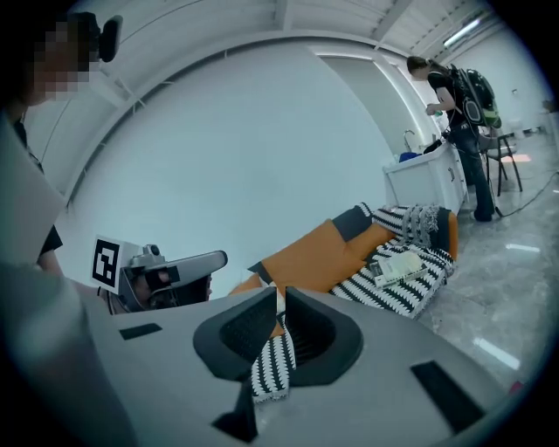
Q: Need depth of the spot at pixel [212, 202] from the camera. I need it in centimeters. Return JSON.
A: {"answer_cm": 88.1}
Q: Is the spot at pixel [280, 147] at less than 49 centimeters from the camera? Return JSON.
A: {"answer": false}
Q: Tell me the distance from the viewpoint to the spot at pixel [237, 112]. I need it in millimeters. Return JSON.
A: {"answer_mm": 853}
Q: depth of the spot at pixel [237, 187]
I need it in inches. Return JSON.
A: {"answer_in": 35.2}
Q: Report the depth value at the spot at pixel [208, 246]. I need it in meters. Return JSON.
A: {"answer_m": 0.891}
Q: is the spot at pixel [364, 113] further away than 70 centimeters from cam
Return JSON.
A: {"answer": true}
